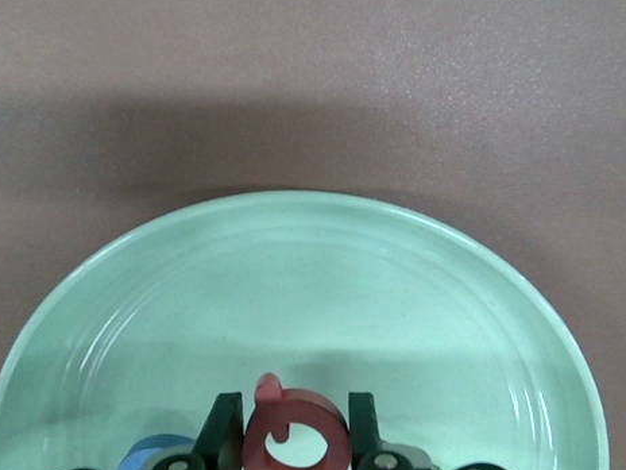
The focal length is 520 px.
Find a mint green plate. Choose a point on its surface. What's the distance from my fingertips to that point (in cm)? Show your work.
Where the fingertips would meet: at (293, 420), depth ≈ 16.4 cm
Mint green plate: at (342, 295), depth ≈ 17.5 cm
Ahead = object depth - fingertip depth = 17.5 - 16.4 = 1.1 cm
Right of the fingertips ≈ 1.5 cm
Down from the fingertips ≈ -3.8 cm
Distance = √(ahead² + right² + down²) = √(1.1² + 1.5² + (-3.8)²) = 4.2 cm
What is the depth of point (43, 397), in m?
0.170
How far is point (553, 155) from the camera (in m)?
0.168
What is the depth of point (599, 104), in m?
0.165
